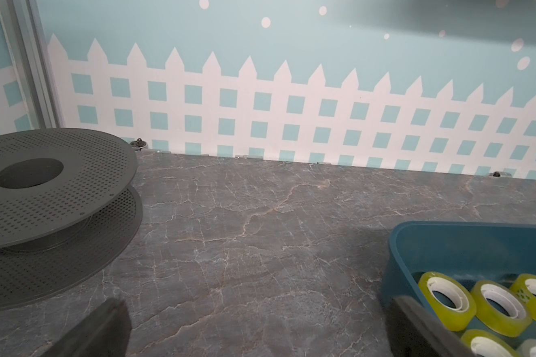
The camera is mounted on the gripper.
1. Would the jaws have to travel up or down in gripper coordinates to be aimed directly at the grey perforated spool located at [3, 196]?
down
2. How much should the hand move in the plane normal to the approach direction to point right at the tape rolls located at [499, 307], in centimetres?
25.7 centimetres right, 16.6 centimetres down
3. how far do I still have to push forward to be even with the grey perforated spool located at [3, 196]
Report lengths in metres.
0.139 metres
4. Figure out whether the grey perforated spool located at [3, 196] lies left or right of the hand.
left
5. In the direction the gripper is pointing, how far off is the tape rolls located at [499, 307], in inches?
4.9 inches
